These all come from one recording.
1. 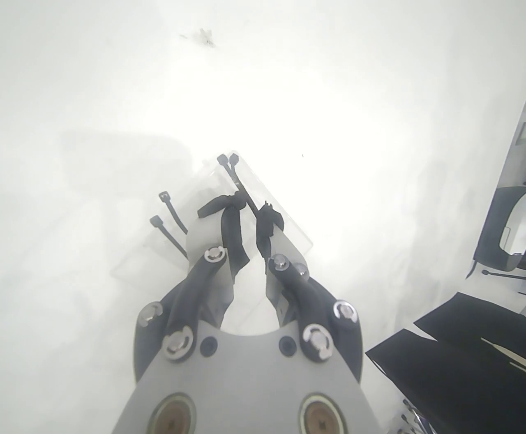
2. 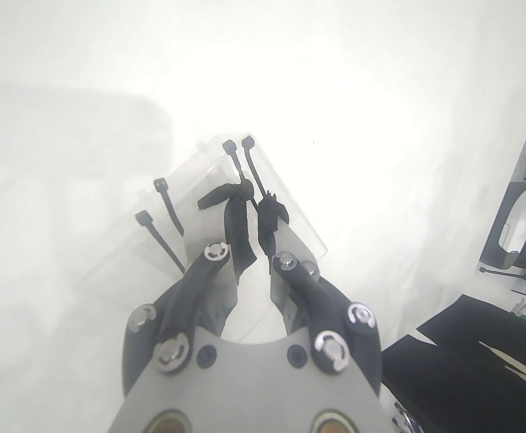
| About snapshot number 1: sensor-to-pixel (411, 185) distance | 9.3 inches |
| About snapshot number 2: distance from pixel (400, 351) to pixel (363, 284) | 19.1 inches |
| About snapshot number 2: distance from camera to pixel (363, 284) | 10.3 inches |
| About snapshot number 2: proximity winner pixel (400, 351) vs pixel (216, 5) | Pixel (216, 5) |
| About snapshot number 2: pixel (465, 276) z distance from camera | 16.3 inches |
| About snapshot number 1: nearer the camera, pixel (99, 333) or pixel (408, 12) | Pixel (99, 333) |
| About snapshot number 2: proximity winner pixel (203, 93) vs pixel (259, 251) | Pixel (203, 93) |
